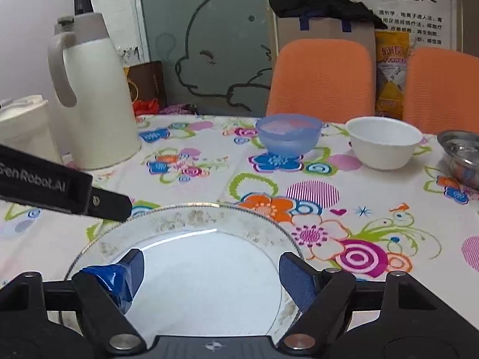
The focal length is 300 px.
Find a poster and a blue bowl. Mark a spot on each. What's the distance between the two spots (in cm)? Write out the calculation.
Poster: at (419, 7), depth ≈ 90.7 cm
Blue bowl: at (282, 140), depth ≈ 38.7 cm
Difference in the image plane ≈ 107.6 cm
Depth difference = 90.7 - 38.7 = 52.0 cm
Straight-line distance = √(difference in the image plane² + depth difference²) = √(107.6² + 52.0²) = 119.5 cm
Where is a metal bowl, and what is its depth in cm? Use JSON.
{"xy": [468, 149], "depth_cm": 32.2}
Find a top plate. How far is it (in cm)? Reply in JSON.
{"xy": [211, 259], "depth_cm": 21.5}
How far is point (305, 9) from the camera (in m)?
1.03
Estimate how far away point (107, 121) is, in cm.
44.3
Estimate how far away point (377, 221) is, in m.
0.27
